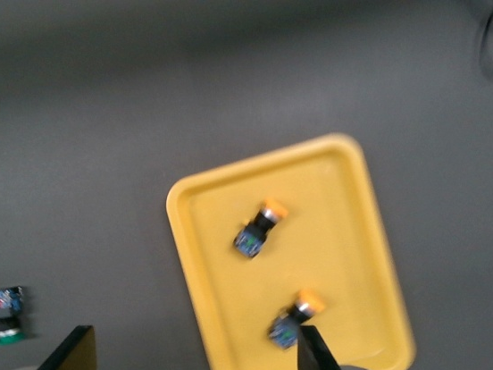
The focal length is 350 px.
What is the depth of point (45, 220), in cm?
51.0
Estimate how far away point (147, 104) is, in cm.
48.9
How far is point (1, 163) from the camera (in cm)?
50.9
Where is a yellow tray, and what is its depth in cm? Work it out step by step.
Position in the image: (328, 249)
Edges: (193, 303), (387, 249)
Size in pixels = sqrt((387 - 193)^2 + (303 - 249)^2) = 201 px
Real size: about 27.1 cm
Distance = focal length * real size / size in pixels = 350 * 27.1 / 201 = 47.2 cm
